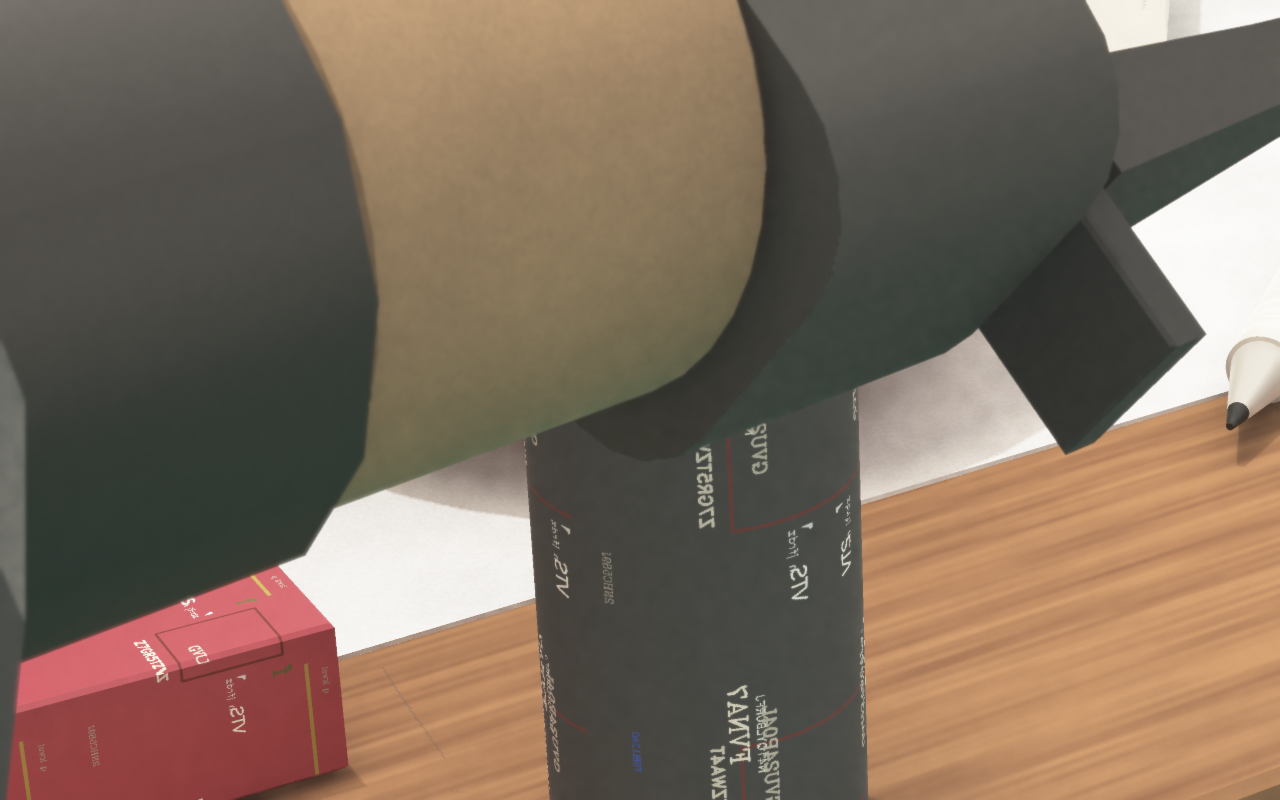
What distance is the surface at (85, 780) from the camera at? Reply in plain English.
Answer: 0.568 metres from the camera.
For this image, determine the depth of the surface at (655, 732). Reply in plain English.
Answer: I'd say 0.527 metres.
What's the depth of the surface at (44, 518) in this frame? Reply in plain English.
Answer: Roughly 0.281 metres.
